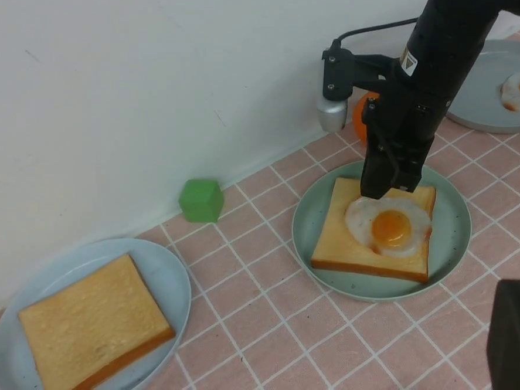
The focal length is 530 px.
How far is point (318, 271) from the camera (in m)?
0.545
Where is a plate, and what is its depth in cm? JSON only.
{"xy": [157, 263], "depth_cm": 56.5}
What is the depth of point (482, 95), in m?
0.709
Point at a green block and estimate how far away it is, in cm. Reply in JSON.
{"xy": [201, 197], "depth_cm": 58.8}
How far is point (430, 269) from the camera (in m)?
0.536
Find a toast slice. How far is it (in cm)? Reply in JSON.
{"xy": [95, 326], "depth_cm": 50.3}
